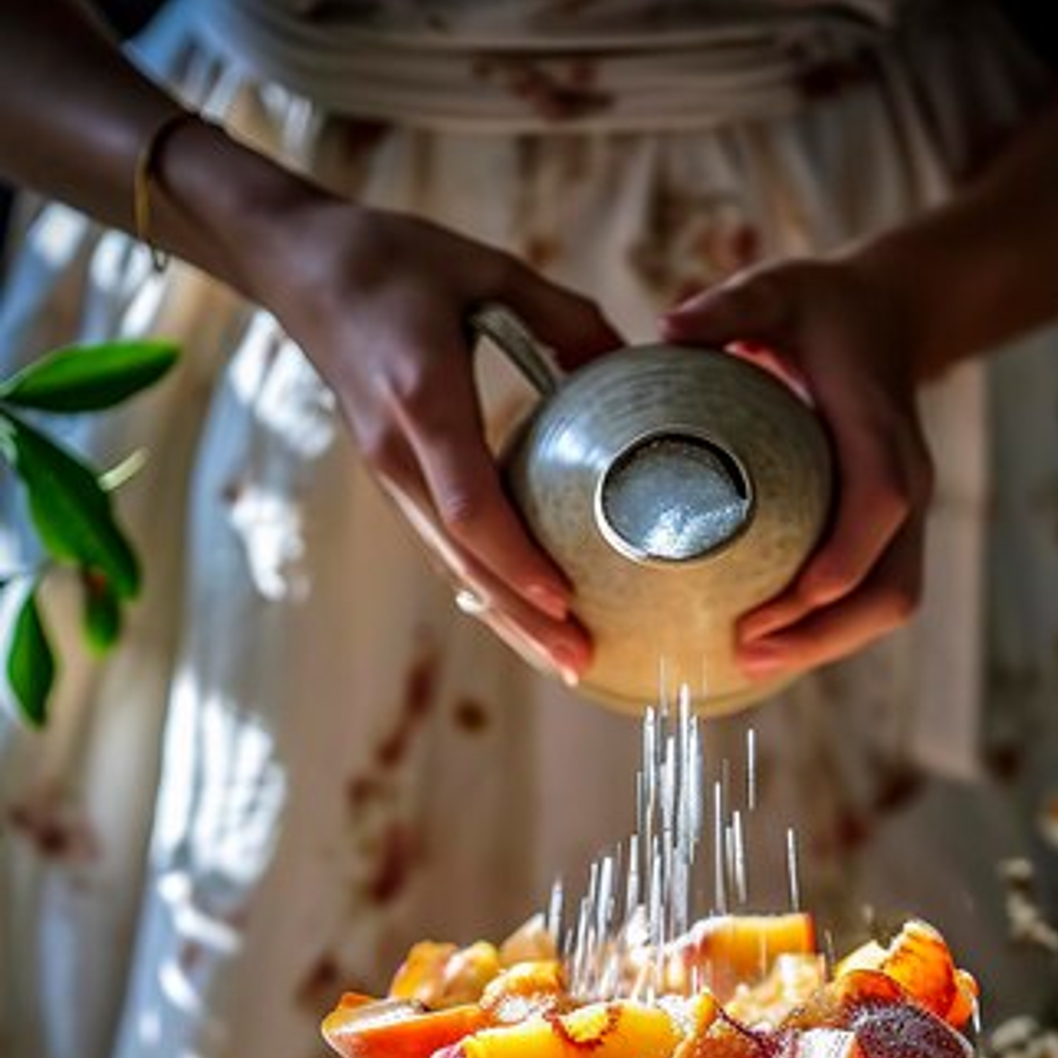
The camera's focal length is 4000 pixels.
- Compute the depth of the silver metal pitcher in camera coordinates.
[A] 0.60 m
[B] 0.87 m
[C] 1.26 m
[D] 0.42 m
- C
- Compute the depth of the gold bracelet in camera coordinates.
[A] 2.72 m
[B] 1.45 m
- B
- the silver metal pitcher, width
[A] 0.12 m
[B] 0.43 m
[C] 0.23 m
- A
